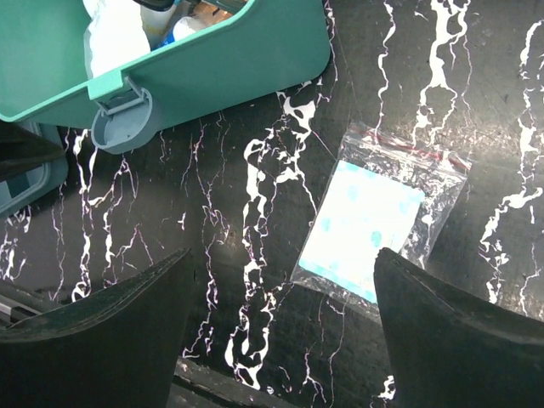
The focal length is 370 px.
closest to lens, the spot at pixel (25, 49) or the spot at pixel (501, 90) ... the spot at pixel (501, 90)
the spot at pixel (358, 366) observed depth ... 28.1 cm
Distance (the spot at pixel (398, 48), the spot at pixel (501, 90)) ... 7.5 cm
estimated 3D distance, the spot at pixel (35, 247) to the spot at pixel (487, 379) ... 50.2 cm
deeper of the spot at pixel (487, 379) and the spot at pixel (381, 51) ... the spot at pixel (381, 51)
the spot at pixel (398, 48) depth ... 25.8 cm
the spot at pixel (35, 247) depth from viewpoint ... 44.8 cm
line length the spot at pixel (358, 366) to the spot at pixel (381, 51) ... 23.8 cm
